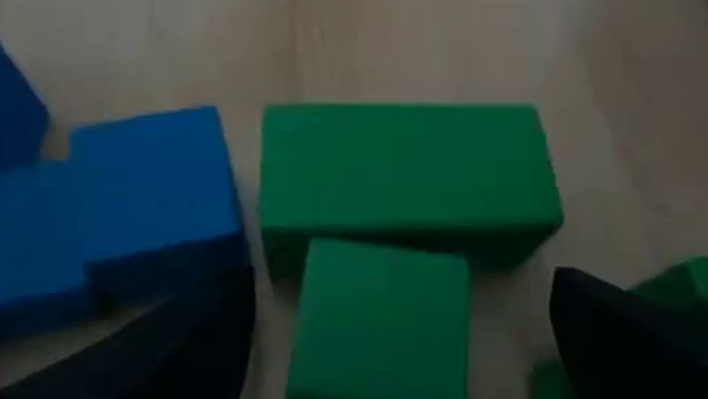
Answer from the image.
The hand is nearer to either the blue blocks or the longer green block at (406,182), and that one is the longer green block.
Straight-line range from the fingertips to the small green block at (379,330): 2 cm.
